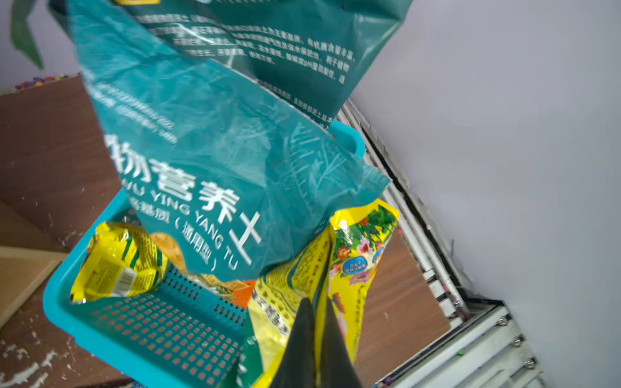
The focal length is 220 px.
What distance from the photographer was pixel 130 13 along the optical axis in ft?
0.47

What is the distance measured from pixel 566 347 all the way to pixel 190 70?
1.653 feet

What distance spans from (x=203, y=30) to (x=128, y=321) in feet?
1.00

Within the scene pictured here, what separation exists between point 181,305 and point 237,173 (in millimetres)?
283

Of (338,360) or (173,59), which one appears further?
(173,59)

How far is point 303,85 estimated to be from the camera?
185 millimetres

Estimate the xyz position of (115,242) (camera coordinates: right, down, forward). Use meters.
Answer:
(-0.221, 0.056, 0.246)

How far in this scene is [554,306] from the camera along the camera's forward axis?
0.28 metres

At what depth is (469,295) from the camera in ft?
1.33

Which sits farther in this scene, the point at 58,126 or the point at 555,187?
the point at 58,126

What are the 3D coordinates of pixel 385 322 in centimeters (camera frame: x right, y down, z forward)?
(12.0, 19.8, 34.8)

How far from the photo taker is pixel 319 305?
0.275 ft

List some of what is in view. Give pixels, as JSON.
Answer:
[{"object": "yellow bag", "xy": [356, 255]}]

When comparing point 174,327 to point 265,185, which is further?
point 174,327

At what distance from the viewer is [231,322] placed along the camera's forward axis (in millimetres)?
317

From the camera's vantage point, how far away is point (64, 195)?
1.209ft

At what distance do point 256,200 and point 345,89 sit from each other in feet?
0.36

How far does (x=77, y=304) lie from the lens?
0.24 m
